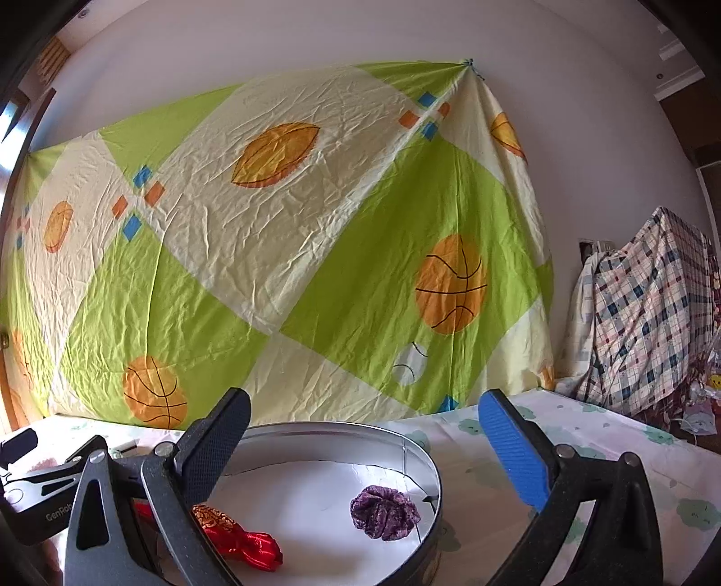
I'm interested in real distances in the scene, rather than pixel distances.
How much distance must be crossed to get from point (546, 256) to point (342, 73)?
538mm

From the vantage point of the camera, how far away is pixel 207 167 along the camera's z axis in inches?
14.40

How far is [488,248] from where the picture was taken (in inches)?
17.60

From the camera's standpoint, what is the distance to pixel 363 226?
411 mm

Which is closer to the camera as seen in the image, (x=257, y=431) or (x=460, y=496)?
(x=460, y=496)

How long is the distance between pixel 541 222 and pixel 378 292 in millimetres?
350

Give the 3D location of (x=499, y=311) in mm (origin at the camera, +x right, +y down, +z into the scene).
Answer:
(241, 1, 451)

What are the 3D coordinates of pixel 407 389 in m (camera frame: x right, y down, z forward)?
(0.073, 0.130, 0.442)

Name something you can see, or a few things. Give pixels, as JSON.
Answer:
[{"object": "red brocade pouch", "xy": [234, 535]}]

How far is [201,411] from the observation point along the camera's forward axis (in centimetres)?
39.8

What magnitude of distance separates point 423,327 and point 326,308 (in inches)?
6.24

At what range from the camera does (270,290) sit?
39.3 centimetres

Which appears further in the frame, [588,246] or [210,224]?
[588,246]

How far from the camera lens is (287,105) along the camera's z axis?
1.262ft

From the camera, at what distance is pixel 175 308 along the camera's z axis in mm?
364

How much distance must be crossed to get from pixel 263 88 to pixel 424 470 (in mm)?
646

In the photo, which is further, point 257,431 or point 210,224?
point 210,224

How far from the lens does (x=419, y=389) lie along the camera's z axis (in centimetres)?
44.4
